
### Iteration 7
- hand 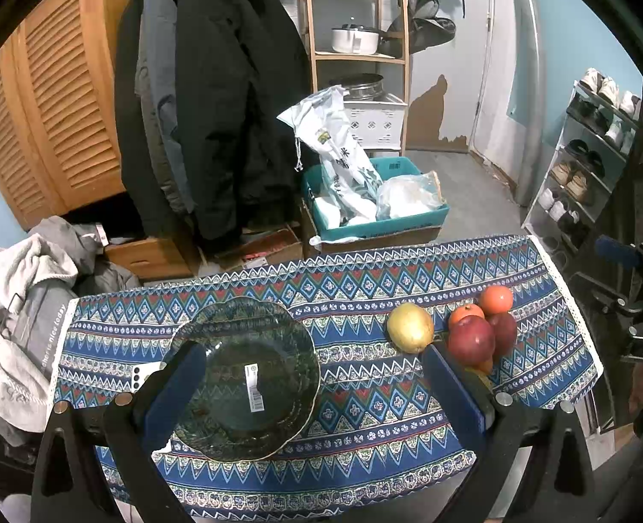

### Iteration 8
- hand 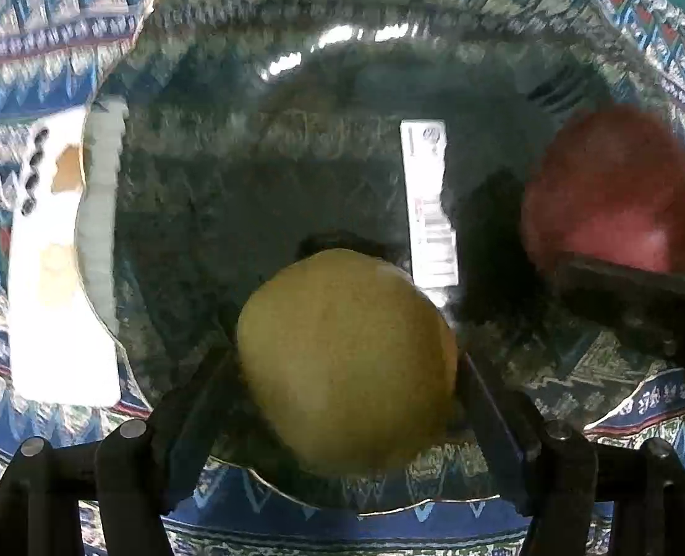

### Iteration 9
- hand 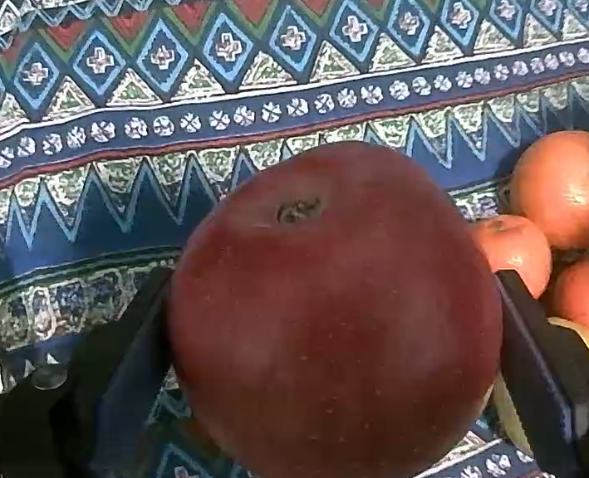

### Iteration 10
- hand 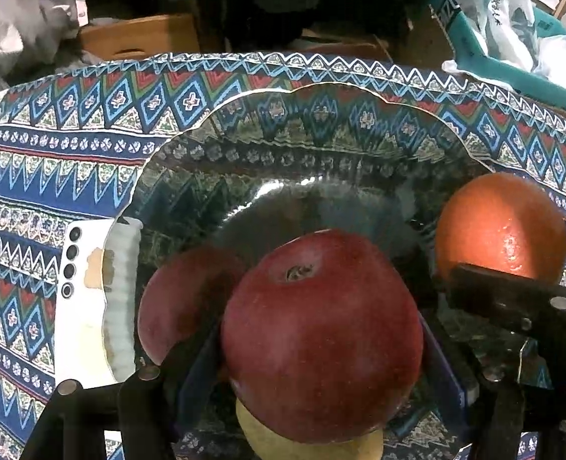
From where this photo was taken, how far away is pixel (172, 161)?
The camera is 19.1 centimetres from pixel (172, 161).
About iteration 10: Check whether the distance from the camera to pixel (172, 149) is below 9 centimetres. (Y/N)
N
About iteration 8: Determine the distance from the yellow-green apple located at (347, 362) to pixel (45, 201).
My estimate is 18.4 centimetres.
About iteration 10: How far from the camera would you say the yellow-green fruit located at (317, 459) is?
Maybe 10.3 centimetres.
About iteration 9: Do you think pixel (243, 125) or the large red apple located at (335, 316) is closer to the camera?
The closer one is the large red apple located at (335, 316).
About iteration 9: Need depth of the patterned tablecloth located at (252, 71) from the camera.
Around 26.0 centimetres.
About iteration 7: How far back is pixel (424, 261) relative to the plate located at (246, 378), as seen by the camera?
My estimate is 12.4 centimetres.
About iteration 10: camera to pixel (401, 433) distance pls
Pixel (401, 433) sits about 15.5 centimetres away.
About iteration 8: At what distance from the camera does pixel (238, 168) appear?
The camera is 16.4 centimetres from pixel (238, 168).
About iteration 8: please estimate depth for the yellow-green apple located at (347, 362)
About 8.4 centimetres.
